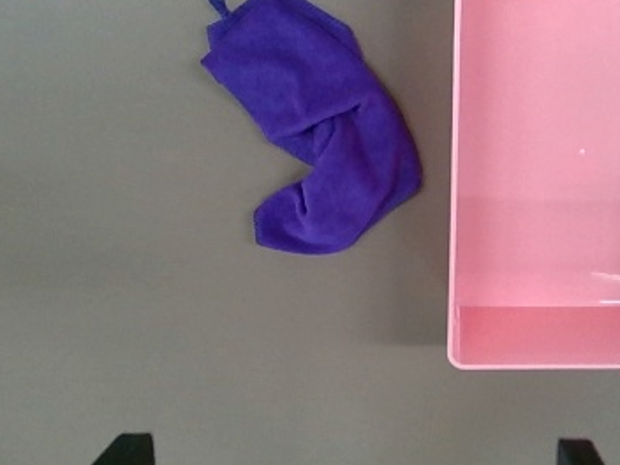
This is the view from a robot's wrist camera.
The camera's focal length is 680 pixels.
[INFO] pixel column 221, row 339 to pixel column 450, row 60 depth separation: 11.9cm
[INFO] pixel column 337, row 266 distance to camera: 65.2cm
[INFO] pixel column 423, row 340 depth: 66.5cm
